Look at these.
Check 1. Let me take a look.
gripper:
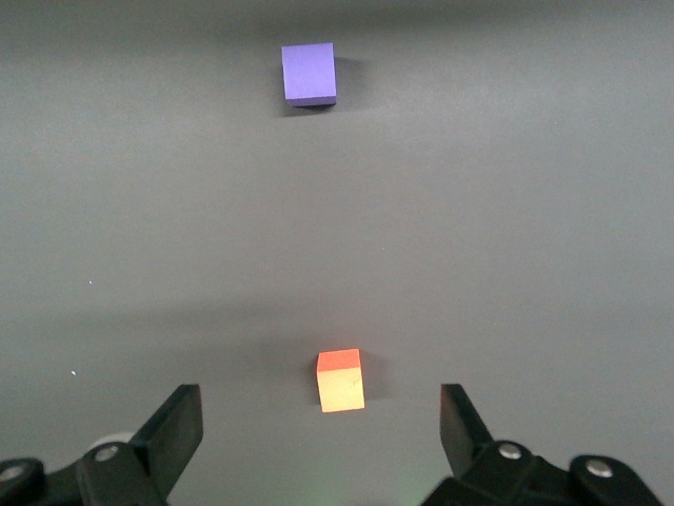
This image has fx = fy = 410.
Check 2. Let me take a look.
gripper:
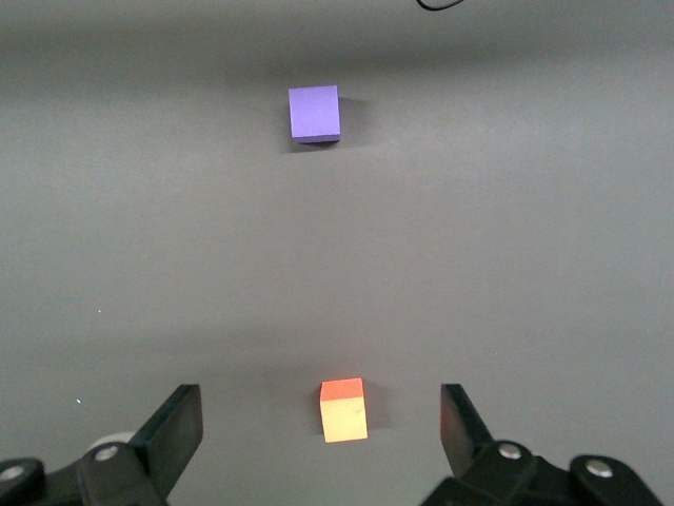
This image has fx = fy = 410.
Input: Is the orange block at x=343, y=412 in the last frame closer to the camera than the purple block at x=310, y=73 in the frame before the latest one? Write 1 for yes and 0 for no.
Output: 0
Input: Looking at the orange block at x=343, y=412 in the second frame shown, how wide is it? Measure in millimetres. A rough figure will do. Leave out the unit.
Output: 63
